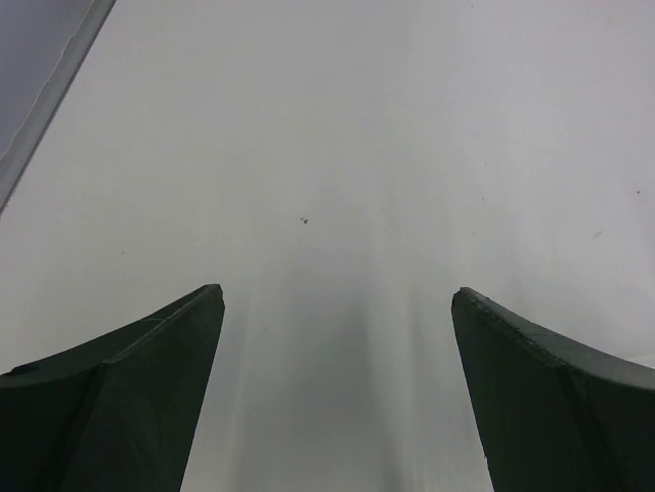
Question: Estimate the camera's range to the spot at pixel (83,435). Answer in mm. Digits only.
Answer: 70

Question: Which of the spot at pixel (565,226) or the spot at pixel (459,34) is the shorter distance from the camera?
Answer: spot at pixel (565,226)

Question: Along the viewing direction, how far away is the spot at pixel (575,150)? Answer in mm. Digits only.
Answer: 269

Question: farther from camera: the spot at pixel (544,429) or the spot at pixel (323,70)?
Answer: spot at pixel (323,70)

